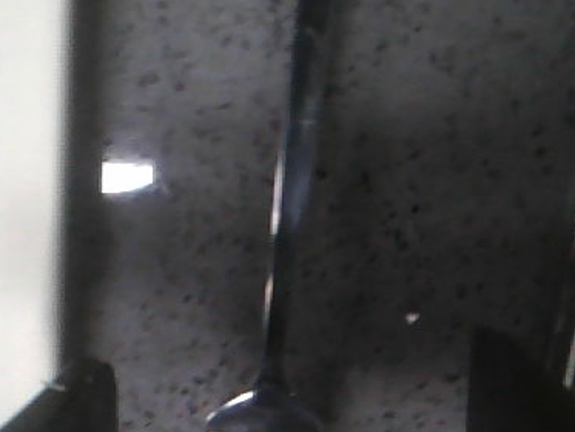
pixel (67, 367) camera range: 16.1 centimetres.
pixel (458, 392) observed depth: 16.2 centimetres.
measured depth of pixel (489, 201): 15.2 centimetres.
